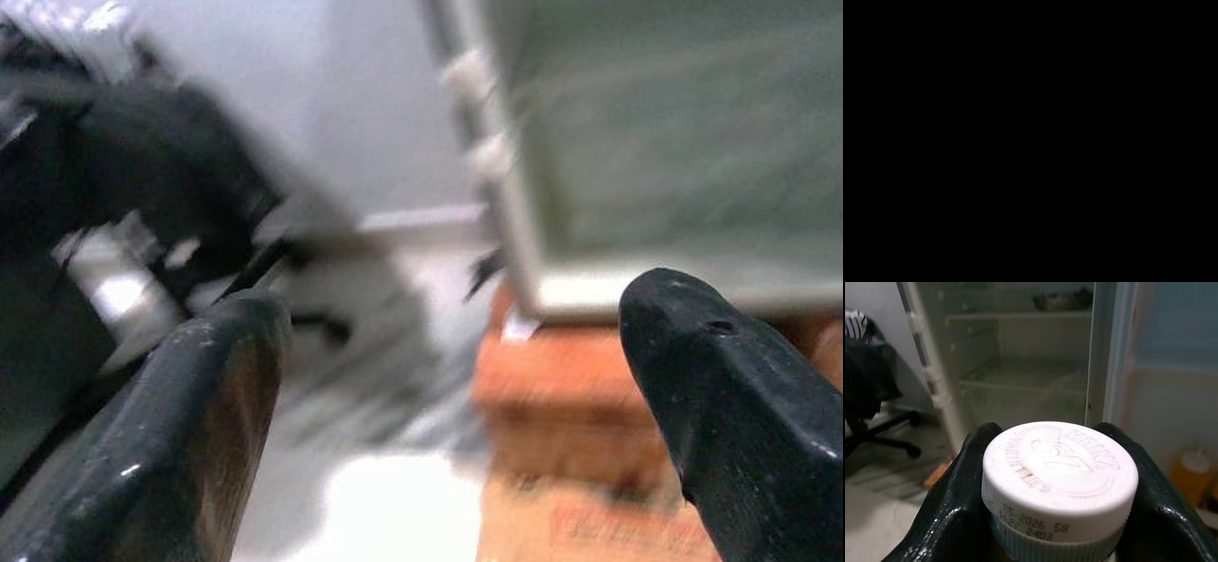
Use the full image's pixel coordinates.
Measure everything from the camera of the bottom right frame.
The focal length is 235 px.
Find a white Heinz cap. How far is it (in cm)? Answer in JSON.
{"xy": [1059, 469], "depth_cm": 5.8}
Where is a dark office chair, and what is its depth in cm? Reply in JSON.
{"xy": [868, 398], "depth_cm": 88.4}
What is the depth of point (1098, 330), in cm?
34.4
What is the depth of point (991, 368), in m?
0.776
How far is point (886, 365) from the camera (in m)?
0.951
